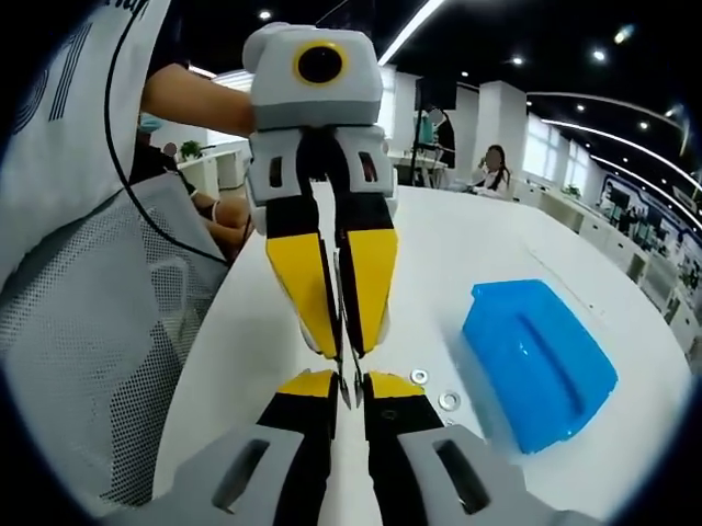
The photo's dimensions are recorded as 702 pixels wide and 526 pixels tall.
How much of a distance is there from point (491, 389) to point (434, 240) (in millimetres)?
298

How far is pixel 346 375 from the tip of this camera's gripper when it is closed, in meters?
0.054

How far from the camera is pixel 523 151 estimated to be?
10.143ft

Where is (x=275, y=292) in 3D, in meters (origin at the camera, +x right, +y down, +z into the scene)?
(-0.089, 0.027, 0.254)

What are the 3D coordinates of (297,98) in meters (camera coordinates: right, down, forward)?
(-0.031, -0.094, 0.100)

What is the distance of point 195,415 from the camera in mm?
117

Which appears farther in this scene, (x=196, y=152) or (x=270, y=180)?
(x=196, y=152)

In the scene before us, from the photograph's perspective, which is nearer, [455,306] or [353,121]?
[353,121]

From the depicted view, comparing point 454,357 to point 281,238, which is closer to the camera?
point 281,238

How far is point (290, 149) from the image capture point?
111 mm

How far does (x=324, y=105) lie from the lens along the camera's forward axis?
108 mm

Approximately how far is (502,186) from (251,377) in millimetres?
2353

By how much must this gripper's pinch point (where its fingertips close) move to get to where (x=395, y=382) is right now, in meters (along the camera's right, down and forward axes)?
(0.014, -0.012, -0.035)

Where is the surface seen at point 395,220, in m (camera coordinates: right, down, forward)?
(0.088, -0.101, 0.479)

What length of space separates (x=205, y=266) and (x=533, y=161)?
5.909 metres

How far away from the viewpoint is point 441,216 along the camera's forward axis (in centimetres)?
53.7

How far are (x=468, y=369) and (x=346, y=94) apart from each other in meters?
0.232

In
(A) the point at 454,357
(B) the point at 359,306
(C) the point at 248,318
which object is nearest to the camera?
(B) the point at 359,306

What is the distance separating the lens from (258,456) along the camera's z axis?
0.046 m

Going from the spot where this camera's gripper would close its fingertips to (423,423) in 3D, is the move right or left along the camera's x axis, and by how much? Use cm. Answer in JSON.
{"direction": "right", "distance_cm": 1.9}

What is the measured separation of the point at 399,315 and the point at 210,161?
351.8cm

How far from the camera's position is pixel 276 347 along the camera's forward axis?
189mm

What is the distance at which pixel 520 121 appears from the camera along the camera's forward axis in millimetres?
2754

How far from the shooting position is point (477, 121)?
138.59 inches

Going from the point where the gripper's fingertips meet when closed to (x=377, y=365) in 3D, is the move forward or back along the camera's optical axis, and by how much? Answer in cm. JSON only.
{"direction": "forward", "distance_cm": 5.8}

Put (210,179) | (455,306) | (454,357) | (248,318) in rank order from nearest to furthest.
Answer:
(454,357), (248,318), (455,306), (210,179)

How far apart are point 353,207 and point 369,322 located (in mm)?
50
